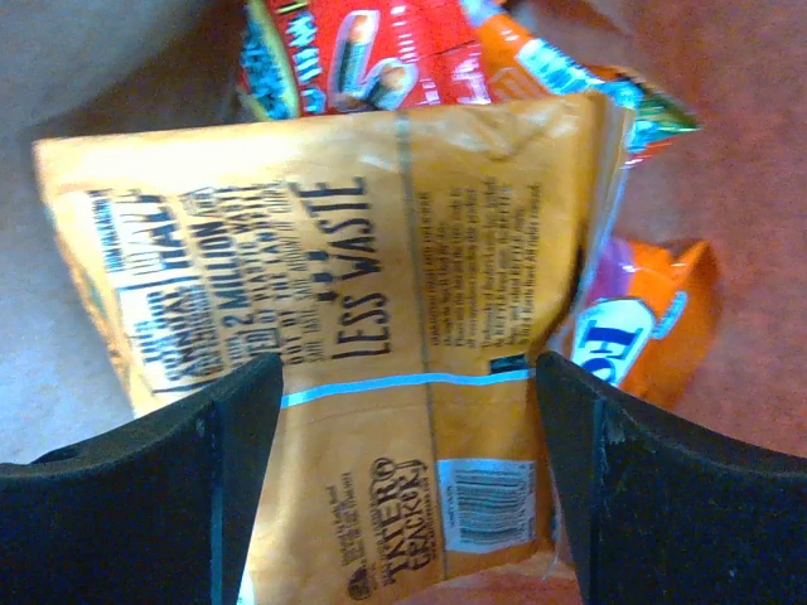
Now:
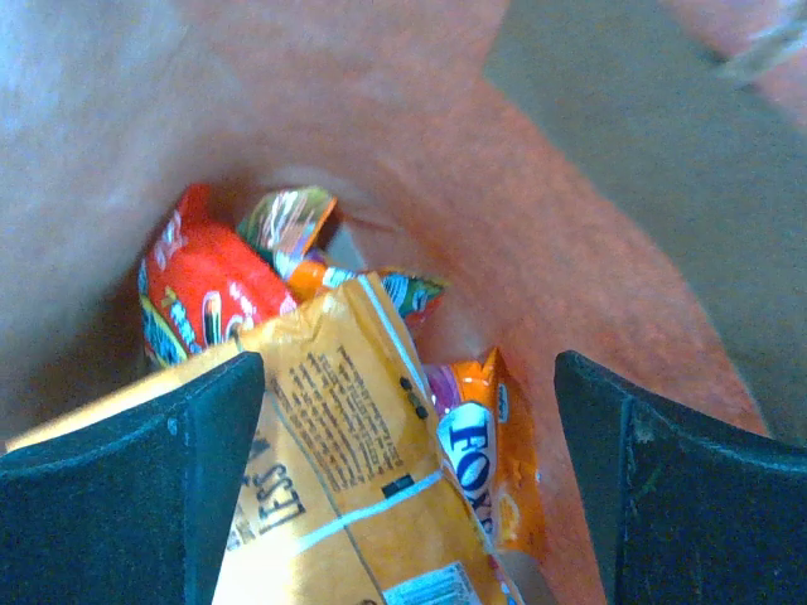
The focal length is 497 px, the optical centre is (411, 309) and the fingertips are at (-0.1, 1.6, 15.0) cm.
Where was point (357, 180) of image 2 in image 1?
out of view
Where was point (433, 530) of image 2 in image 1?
[523, 421]
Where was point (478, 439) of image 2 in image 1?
[617, 346]
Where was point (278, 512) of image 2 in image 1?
[358, 342]
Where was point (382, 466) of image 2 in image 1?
[503, 340]
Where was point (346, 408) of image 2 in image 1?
[496, 261]
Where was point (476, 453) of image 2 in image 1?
[605, 361]
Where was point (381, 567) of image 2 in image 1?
[447, 436]
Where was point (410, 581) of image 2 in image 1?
[472, 460]
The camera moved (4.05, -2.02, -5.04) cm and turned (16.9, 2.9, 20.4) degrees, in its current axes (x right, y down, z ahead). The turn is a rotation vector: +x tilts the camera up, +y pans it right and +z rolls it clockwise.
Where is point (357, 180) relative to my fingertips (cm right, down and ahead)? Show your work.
Same point in image 1: out of view, so can't triangulate
Estimated depth: about 21.5 cm
Right of the camera = (x - centre x) * depth / focal length = (357 - 411) * 21.5 / 497 = -2.3 cm
Down from the camera = (y - centre y) * depth / focal length = (180 - 309) * 21.5 / 497 = -5.6 cm
From the fingertips = (right, down, depth) - fingertips = (-2.3, -5.6, 21.5) - (-0.1, 1.6, 15.0) = (-2.2, -7.2, 6.5) cm
Would closing now pinch that exact spot? no
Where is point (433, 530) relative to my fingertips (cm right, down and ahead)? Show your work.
Same point in image 1: (523, 421)
Lens distortion: small
Without the rotation = (523, 421) rotated by (-16.9, -2.9, -20.4) degrees = (570, 536)
Disparity in x = 570 - 433 = 137 px
Pixels from centre = 570 - 411 = 159 px
Depth = (focal length * move right - pixels from centre * move ahead) / disparity = (497 * 4.05 - 159 * (-5.04)) / 137 = (2012.85 - (-801.36)) / 137 = 2814.21 / 137 = 20.5 cm
Right of the camera = (x - centre x) * depth / focal length = (433 - 411) * 20.5 / 497 = 0.9 cm
Down from the camera = (y - centre y) * depth / focal length = (530 - 309) * 20.5 / 497 = 9.1 cm
From the fingertips = (right, down, depth) - fingertips = (0.9, 9.1, 20.5) - (-0.1, 1.6, 15.0) = (1.0, 7.5, 5.5) cm
Would closing now pinch that exact spot? no
